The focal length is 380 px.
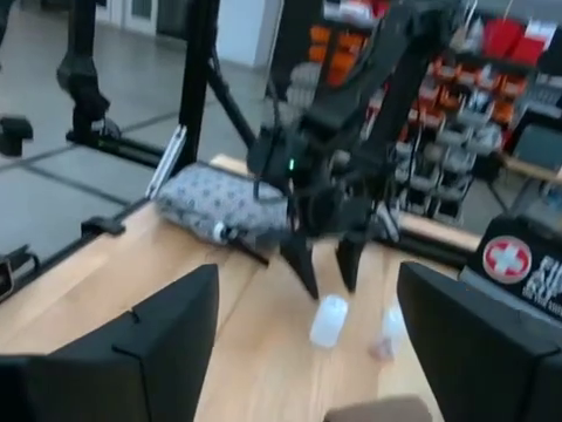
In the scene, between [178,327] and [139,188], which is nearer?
[178,327]

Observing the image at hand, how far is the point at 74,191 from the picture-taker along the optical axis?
2239 mm

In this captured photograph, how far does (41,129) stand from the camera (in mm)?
2915

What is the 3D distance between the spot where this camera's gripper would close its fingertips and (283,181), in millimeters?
365

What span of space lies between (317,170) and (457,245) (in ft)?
1.329

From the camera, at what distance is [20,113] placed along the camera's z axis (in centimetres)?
308.6

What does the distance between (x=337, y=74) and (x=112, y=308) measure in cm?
239.2

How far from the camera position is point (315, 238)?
0.494m

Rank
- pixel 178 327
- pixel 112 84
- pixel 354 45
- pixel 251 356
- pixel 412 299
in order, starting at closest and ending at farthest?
pixel 178 327, pixel 412 299, pixel 251 356, pixel 354 45, pixel 112 84

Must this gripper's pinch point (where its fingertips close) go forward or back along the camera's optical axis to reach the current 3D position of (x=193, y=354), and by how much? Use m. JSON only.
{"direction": "back", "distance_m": 0.027}

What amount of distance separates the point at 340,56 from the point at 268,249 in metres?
2.178

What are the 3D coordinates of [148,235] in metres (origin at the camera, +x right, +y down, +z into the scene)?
(-0.205, 0.037, 0.576)

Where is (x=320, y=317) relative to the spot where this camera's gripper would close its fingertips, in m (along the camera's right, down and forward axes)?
(0.038, 0.106, 0.338)

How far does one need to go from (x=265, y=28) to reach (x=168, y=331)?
5087mm

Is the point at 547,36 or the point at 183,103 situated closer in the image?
the point at 183,103

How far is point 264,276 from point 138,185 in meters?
2.156

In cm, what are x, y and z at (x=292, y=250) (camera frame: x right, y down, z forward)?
(1.4, 5.1, 48.9)

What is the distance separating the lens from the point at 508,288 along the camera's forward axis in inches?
23.40

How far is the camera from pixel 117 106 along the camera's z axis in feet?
11.736

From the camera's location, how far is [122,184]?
2.454 meters

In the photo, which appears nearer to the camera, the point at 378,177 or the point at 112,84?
the point at 378,177

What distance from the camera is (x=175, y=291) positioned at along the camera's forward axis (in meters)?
0.083

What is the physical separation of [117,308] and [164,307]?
1.344 ft

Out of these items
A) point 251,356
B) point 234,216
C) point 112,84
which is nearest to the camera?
point 251,356

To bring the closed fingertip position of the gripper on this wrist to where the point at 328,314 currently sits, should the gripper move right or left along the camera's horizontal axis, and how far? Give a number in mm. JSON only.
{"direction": "right", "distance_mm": 47}

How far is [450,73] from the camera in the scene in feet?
6.450

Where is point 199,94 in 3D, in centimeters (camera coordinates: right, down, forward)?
(-14.9, -21.3, 68.8)
